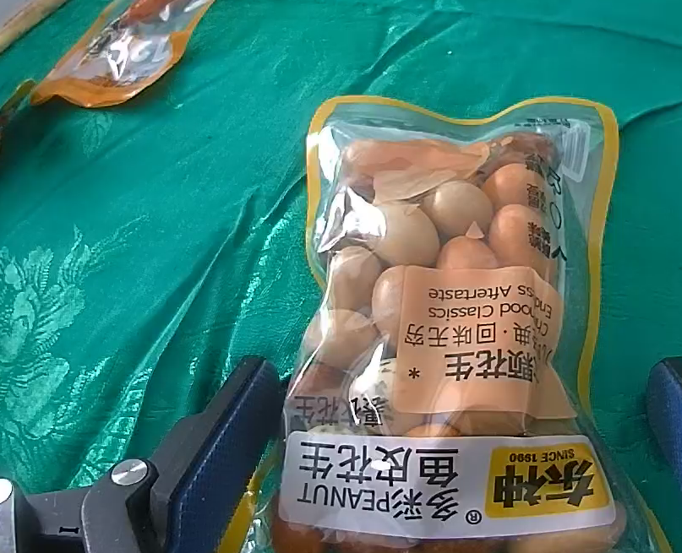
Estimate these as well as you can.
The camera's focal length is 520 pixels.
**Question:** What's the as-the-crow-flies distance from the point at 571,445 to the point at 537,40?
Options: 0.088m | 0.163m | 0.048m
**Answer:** 0.163m

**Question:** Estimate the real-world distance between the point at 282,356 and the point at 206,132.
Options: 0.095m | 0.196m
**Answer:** 0.095m

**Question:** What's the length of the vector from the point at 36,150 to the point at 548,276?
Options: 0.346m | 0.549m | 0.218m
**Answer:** 0.218m

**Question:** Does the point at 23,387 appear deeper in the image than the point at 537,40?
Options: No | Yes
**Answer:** No

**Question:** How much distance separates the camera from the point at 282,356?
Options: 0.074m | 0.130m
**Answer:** 0.130m

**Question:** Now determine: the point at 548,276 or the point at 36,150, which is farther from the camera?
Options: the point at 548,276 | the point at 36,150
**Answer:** the point at 36,150

